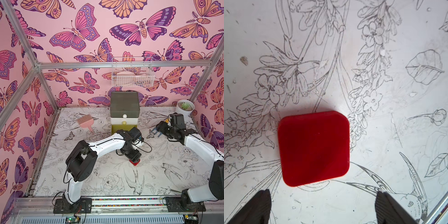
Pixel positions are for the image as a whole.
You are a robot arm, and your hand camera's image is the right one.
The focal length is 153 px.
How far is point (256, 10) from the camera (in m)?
0.11
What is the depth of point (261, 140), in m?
0.13
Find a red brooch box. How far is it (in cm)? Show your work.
Location: (313, 148)
Endpoints: (279, 152), (350, 144)
Size in the image = sqrt((350 - 279)^2 + (152 - 144)^2) = 71 px
True size ≈ 5.6 cm
Depth = focal length * true size / size in the image = 153 * 5.6 / 71 = 12.1 cm
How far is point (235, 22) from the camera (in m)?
0.11
